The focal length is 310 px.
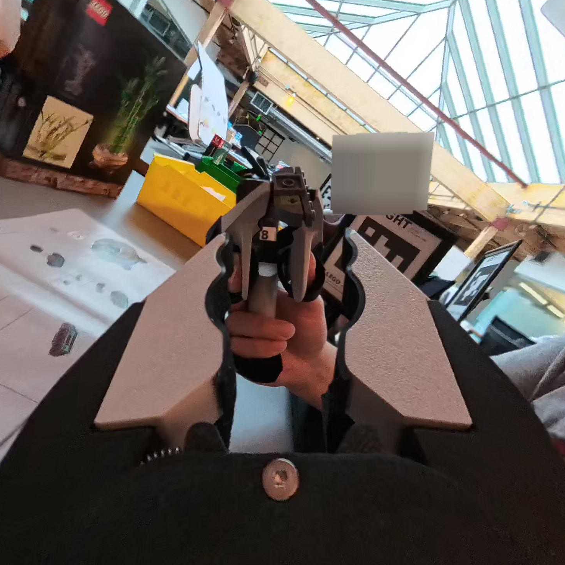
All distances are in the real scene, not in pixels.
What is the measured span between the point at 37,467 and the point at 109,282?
1.104 feet

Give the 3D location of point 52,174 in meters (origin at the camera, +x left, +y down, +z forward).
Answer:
(0.328, -0.159, 0.444)

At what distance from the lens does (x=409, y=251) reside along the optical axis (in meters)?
0.72

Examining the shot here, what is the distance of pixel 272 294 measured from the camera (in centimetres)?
24.6

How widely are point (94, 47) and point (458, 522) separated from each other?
53.7cm

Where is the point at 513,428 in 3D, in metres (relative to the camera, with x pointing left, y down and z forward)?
(-0.045, 0.028, 0.062)

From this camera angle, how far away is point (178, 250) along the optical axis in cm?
55.3

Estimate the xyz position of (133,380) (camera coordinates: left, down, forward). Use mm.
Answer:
(33, 21, 73)

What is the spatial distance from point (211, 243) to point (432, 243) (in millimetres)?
693

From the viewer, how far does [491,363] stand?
0.242 feet

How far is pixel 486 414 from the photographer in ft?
0.21

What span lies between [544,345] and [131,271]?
53.2 cm

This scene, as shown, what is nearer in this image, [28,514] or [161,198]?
[28,514]

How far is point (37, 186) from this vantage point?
0.43m

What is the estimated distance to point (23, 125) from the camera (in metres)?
0.38

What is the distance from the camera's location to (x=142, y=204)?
0.62m

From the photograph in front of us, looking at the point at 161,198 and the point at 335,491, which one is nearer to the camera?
the point at 335,491

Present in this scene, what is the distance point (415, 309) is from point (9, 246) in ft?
1.22

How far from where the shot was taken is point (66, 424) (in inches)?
2.57

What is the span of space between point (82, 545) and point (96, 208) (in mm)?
534
